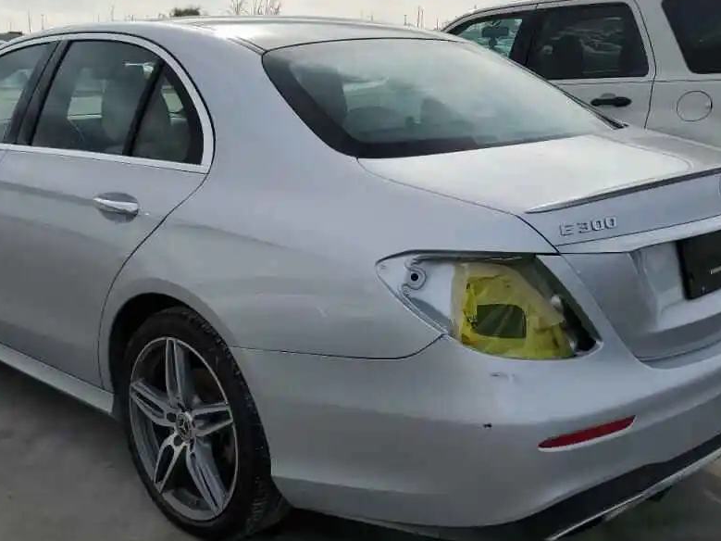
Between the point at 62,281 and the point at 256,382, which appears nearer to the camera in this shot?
the point at 256,382

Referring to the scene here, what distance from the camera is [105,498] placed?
10.8 ft

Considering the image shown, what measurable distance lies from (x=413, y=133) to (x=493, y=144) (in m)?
0.24

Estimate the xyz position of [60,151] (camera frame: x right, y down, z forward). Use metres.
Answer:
(-1.11, -0.44, 3.49)

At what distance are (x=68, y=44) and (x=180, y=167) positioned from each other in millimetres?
1057

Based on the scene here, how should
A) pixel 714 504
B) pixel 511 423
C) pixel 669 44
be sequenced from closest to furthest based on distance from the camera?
pixel 511 423 < pixel 714 504 < pixel 669 44

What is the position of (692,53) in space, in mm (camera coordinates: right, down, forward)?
(2031, -1333, 6088)

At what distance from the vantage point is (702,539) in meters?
3.07

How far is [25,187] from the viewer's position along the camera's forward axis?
3526 mm

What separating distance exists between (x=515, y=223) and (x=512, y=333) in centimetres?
25

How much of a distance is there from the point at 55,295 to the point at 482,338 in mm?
1769

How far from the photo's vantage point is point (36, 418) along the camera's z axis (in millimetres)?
3943

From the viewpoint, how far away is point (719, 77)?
5944 mm

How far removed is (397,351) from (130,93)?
61.4 inches

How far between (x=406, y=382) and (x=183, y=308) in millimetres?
871

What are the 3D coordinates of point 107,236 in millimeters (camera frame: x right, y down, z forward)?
(-827, -111, 3098)

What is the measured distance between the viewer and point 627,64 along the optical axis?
635cm

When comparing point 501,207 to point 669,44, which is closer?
point 501,207

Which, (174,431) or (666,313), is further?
(174,431)

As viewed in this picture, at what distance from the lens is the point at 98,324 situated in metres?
3.19

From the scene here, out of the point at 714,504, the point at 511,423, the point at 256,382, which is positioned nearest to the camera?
the point at 511,423

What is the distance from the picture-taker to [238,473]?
2.75 meters

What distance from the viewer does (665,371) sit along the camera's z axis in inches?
96.2
